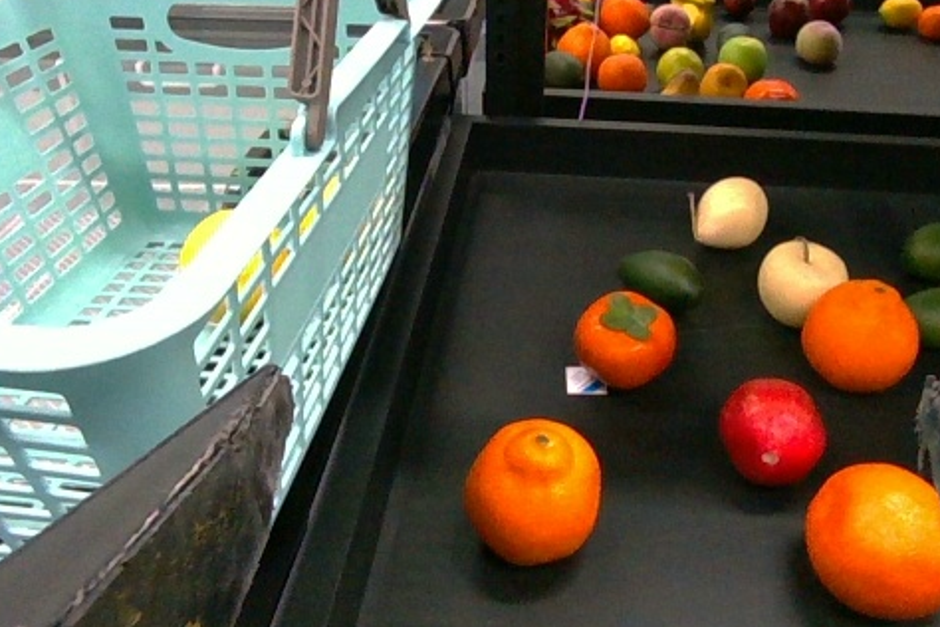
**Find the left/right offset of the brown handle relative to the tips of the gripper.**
left by 9.0cm

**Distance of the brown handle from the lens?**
approx. 29.7cm

